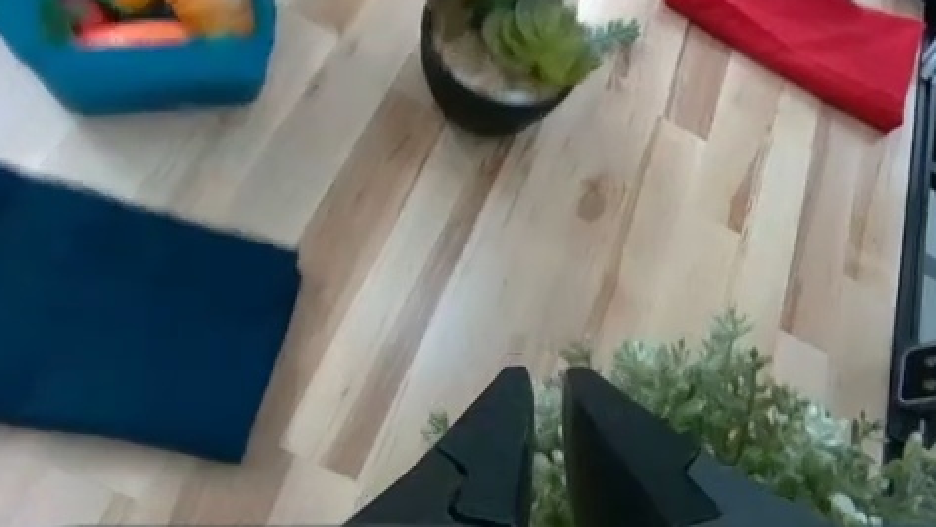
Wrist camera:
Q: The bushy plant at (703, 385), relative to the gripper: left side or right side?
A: right
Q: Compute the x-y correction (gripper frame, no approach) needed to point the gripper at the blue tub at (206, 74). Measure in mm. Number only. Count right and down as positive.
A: [-168, -47]
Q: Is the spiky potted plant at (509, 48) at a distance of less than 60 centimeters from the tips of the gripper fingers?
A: Yes
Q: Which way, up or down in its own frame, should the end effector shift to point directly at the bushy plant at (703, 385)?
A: down
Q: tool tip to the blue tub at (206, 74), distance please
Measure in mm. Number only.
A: 316
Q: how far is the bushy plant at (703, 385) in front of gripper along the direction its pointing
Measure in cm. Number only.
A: 9.8
